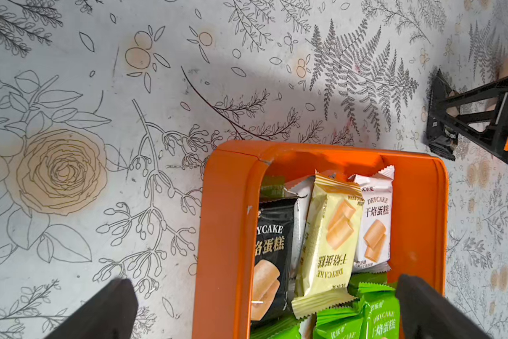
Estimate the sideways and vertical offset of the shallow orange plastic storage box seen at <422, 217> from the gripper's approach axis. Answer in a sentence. The in-plane displacement from the gripper axis to the shallow orange plastic storage box seen at <422, 217> amounts to 14 cm to the right and 8 cm down.
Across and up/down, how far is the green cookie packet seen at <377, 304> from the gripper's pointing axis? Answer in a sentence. The sideways and vertical offset from the gripper's axis to the green cookie packet seen at <377, 304> is 9 cm to the right and 12 cm down.
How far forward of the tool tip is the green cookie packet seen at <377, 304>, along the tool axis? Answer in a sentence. The remaining forward travel before the fingers are even with the green cookie packet seen at <377, 304> is 8 cm.
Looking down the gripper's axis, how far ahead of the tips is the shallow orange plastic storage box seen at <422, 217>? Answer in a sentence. The shallow orange plastic storage box seen at <422, 217> lies ahead of the gripper tips, along the gripper axis, by 12 cm.
